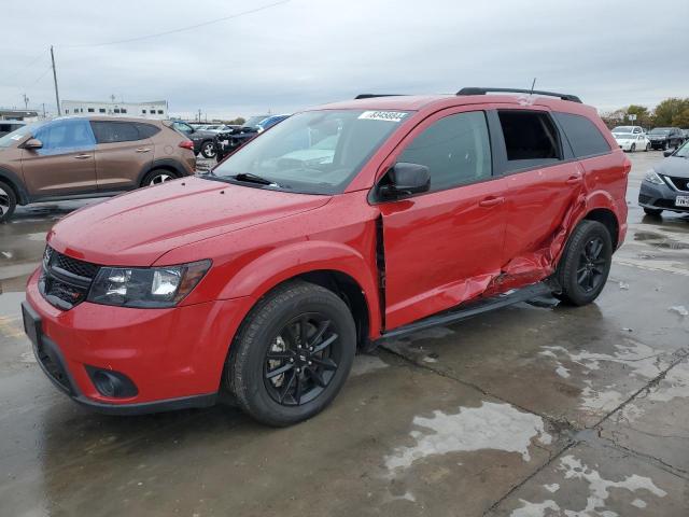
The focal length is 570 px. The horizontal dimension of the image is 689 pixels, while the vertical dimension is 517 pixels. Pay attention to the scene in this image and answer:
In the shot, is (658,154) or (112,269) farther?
(658,154)

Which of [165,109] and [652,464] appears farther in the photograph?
[165,109]

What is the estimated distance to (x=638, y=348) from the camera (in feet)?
13.6

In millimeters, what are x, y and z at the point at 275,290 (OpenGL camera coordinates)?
(-351, -161, -2863)

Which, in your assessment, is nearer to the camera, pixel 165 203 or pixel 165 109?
pixel 165 203

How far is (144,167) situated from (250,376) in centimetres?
800

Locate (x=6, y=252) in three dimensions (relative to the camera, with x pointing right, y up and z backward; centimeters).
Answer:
(-423, 7, -709)

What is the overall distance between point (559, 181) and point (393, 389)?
83.0 inches

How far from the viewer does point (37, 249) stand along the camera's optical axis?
7242 mm

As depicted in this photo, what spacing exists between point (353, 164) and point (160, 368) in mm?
1589

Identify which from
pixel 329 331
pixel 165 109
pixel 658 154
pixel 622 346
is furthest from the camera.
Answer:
pixel 165 109

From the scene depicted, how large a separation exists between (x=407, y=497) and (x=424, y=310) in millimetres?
1297

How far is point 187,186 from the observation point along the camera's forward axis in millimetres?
3625

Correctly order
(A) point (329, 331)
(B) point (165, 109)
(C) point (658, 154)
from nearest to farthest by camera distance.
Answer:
1. (A) point (329, 331)
2. (C) point (658, 154)
3. (B) point (165, 109)

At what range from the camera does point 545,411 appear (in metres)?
3.23

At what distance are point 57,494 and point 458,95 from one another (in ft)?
11.0

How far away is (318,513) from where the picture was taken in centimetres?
240

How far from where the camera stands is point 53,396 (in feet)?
11.1

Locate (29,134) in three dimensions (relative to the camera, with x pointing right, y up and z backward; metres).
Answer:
(-5.12, 2.02, -9.20)

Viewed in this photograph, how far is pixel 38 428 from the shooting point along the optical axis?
3051mm

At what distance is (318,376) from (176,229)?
3.62 feet

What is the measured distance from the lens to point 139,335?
8.18ft

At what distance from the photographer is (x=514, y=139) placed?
13.5 ft
